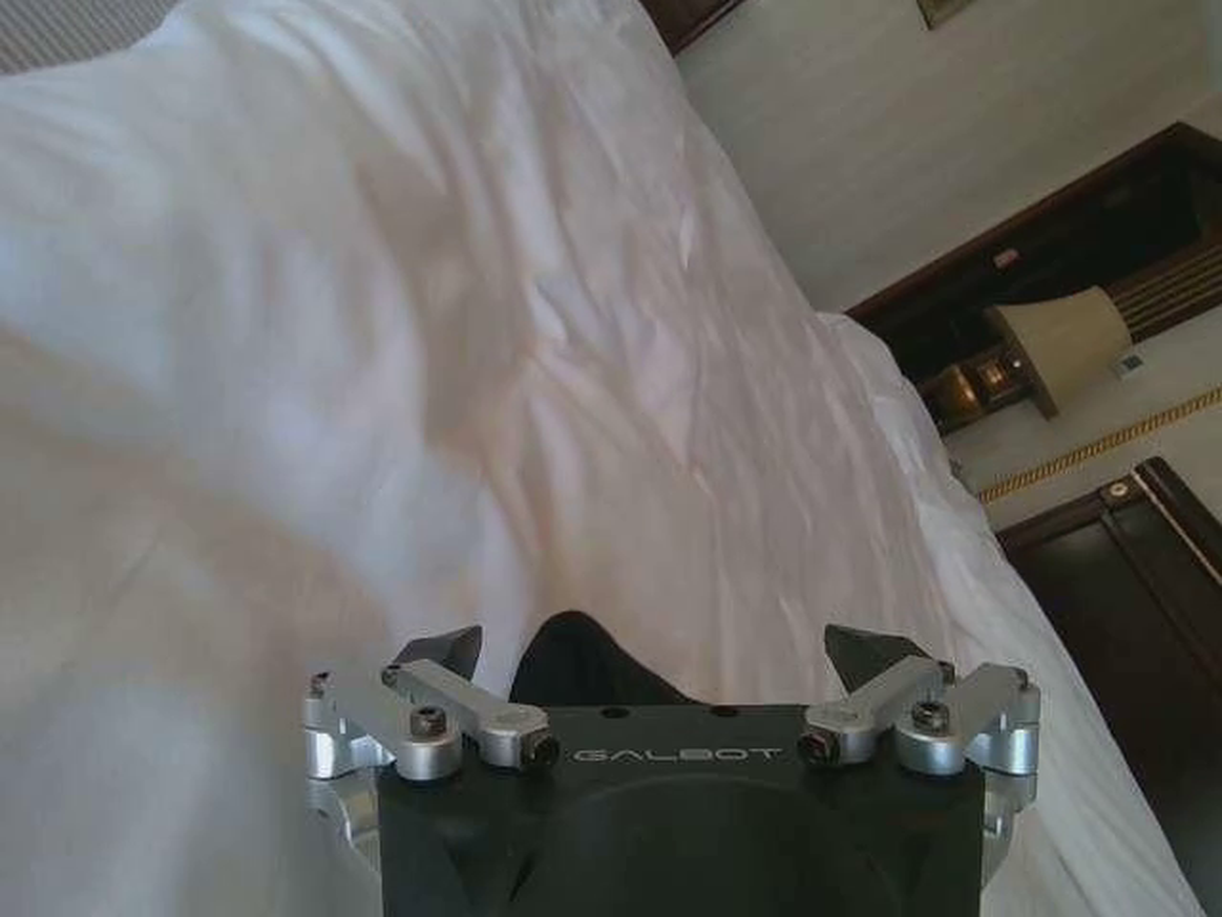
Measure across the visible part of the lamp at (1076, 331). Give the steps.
True size ≈ 32.4 cm
Edges: (1024, 361), (1117, 309)
Apparent size = √((1117 − 1024)² + (361 − 309)²) = 107 px
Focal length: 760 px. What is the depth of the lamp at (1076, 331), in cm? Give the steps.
Depth = focal length × true size / apparent size = 760 × 32.4 / 107 = 230.1 cm
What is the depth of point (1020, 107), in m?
3.22
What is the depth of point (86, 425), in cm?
15.5
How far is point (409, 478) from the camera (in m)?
0.23
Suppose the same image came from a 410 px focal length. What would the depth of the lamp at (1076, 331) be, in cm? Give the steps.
Depth = focal length × true size / apparent size = 410 × 32.4 / 107 = 124.1 cm
